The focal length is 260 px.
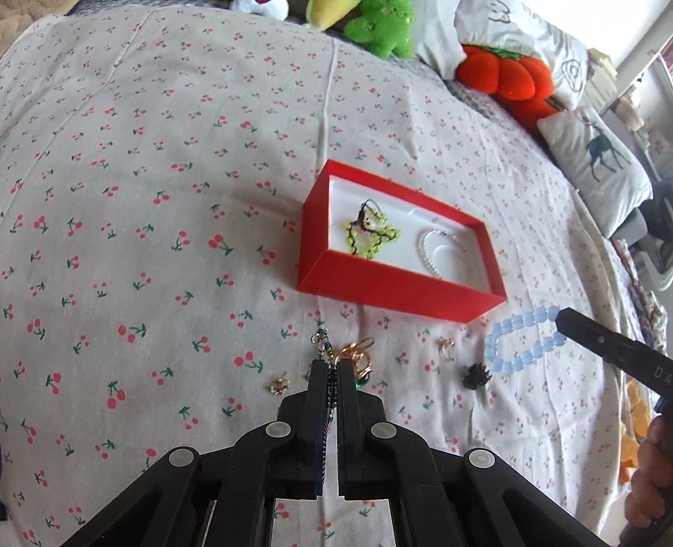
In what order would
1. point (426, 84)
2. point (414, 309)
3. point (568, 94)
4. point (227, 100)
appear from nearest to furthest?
point (414, 309) < point (227, 100) < point (426, 84) < point (568, 94)

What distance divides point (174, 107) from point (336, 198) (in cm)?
20.8

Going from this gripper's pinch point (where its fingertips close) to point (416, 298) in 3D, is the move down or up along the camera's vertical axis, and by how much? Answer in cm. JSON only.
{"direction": "up", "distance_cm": 2.3}

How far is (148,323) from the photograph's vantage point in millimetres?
170

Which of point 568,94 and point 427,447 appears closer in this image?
point 427,447

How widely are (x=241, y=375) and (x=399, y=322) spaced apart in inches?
5.43

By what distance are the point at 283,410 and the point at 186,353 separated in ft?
0.382

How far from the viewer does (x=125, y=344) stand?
0.520ft

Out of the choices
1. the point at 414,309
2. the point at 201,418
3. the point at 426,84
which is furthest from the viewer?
the point at 426,84

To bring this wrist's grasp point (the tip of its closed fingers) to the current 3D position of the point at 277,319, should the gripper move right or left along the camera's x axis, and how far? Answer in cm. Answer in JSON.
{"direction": "left", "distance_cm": 4.1}

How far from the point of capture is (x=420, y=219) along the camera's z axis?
0.282 meters

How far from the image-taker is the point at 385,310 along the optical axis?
0.259 metres

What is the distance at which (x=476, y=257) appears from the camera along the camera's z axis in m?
0.289

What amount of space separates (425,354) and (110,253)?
0.860ft

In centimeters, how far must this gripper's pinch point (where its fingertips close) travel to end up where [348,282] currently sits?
9.9

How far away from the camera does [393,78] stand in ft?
1.354

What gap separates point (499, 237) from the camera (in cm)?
38.4

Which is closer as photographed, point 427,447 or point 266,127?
point 427,447

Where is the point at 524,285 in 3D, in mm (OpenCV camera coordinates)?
(256, 2, 369)

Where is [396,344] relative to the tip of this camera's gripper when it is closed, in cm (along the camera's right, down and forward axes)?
(4.8, 1.5, 11.7)

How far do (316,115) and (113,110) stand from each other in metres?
0.242

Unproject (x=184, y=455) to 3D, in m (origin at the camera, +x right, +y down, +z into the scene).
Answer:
(-0.040, 0.045, 0.065)

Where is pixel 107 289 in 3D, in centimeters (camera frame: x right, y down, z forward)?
(-15.3, 0.4, 16.6)

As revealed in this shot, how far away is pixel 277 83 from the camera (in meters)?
0.334

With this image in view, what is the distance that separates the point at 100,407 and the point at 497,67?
3.346ft

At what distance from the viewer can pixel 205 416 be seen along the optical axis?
16.4 centimetres

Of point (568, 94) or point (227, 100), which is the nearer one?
point (227, 100)
